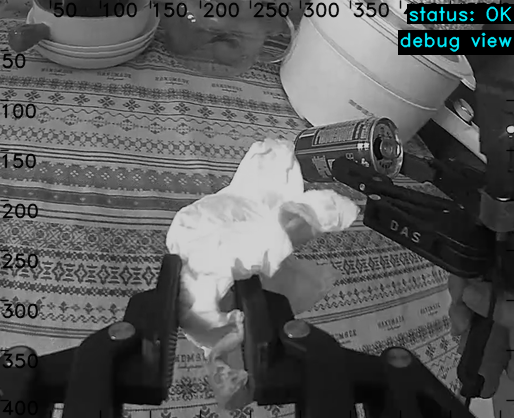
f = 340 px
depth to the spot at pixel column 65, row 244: 0.233 m.
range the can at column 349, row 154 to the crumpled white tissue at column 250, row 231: 0.155 m.
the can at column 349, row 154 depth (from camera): 0.244 m.
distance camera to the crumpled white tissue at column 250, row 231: 0.115 m.
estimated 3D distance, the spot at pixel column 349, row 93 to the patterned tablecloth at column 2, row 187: 0.362 m.
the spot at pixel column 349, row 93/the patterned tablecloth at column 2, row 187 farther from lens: The spot at pixel column 349, row 93.
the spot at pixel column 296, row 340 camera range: 0.079 m.
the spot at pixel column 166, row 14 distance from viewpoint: 0.373 m.
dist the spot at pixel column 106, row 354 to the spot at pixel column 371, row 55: 0.347 m.
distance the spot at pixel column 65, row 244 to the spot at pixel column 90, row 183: 0.063 m.
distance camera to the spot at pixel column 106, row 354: 0.067 m.
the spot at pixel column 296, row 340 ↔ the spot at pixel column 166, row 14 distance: 0.426 m.
